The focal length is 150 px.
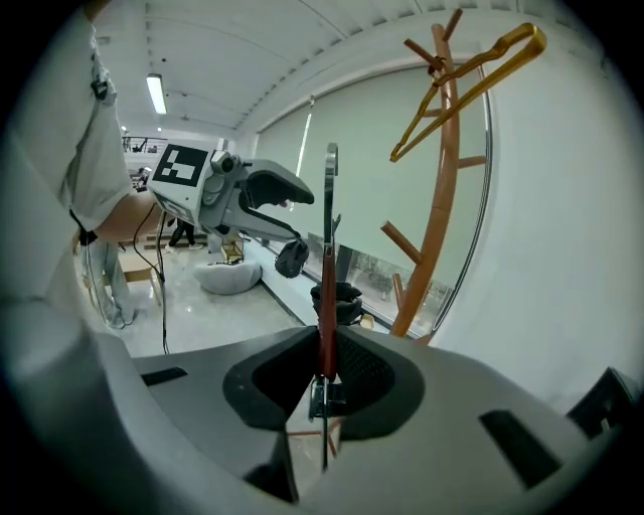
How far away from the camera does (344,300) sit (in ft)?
3.413

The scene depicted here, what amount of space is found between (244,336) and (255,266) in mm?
931

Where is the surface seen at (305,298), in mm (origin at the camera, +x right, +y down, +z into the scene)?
(-187, 413, 1366)

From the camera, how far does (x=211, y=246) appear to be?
2543 mm

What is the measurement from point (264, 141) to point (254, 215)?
313.7 cm

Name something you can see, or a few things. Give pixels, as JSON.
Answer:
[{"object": "bright metal strip", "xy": [331, 170]}]

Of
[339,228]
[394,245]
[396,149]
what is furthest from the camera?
[339,228]

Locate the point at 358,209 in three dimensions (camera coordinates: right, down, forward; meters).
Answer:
(0.262, -0.348, 1.158)

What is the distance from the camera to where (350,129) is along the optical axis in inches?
43.80

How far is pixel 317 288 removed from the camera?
1.123 m

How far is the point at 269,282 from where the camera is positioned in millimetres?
1844

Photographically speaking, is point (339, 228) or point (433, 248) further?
point (339, 228)

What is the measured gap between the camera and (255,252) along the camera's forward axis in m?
2.206

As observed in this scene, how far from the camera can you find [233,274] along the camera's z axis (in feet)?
5.177

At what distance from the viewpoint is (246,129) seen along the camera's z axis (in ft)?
8.439

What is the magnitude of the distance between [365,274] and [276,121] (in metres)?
2.774

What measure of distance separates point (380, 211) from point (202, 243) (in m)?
3.528

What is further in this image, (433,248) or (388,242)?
(388,242)
